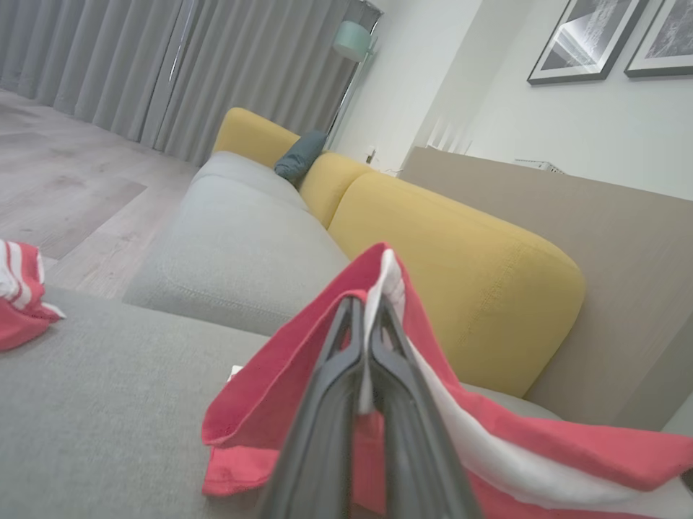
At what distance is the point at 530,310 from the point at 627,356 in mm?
235

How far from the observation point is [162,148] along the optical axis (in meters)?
3.361

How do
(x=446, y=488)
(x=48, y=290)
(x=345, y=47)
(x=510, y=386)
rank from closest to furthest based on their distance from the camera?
(x=446, y=488) < (x=48, y=290) < (x=510, y=386) < (x=345, y=47)

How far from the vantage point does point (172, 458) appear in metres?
0.252

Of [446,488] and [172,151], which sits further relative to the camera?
[172,151]

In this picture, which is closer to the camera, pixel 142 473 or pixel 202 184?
pixel 142 473

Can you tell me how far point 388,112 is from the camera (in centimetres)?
242.8

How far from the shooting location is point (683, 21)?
3.467 feet

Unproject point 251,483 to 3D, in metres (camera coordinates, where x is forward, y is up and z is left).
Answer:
(0.244, -0.159, 0.068)

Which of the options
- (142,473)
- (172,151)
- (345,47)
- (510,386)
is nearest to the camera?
(142,473)

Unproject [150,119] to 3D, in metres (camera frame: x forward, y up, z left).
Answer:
(3.253, 1.258, 1.751)

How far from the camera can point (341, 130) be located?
11.025 feet

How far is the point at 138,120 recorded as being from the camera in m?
3.224

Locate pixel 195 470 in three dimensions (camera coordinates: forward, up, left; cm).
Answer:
(25.0, -15.3, 10.9)

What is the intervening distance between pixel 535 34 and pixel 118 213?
219.4 centimetres

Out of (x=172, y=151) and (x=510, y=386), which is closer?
(x=510, y=386)

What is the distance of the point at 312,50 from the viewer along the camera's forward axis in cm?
342.9

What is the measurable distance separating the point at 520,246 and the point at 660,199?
35.3 cm

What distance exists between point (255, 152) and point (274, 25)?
1.435 m

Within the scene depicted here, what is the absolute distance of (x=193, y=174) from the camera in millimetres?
3060

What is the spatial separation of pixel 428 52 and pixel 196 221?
6.425 ft

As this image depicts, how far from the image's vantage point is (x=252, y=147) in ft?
8.880

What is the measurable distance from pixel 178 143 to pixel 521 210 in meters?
3.247
